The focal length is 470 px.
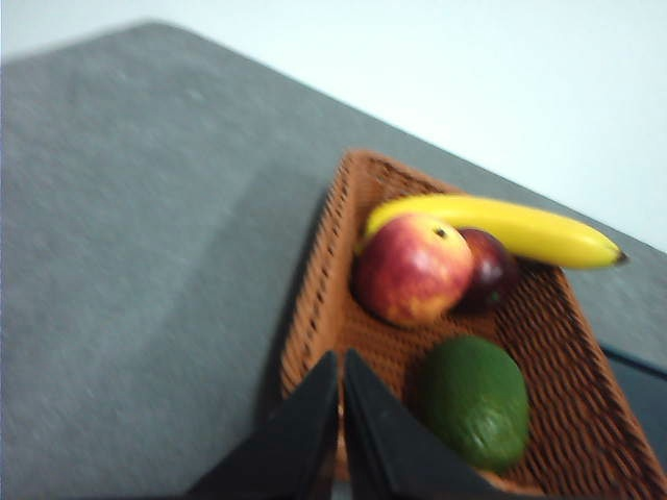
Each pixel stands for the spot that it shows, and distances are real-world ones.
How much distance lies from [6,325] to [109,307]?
4.5 cm

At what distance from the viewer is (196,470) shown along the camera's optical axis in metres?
0.203

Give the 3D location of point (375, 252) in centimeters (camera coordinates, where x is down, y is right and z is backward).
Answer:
(0.1, 2.2, -29.6)

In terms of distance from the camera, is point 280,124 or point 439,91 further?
point 439,91

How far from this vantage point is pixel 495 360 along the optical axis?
0.835 feet

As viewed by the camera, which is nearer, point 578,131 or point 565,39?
point 565,39

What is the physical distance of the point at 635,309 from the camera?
0.548m

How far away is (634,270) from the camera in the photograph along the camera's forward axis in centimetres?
65.9

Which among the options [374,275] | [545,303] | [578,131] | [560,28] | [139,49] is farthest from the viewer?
[578,131]

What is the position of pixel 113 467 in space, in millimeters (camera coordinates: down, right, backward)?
(87, -91, -190)

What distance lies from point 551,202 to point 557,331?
46.4 cm

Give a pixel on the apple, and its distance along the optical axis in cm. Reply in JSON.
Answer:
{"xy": [414, 269], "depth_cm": 28.2}

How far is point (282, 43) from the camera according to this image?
0.648m

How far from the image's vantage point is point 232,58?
64.9cm

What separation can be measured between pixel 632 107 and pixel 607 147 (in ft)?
0.201

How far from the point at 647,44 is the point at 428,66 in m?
0.279

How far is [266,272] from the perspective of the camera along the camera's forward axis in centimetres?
32.2

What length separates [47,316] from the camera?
0.229 metres
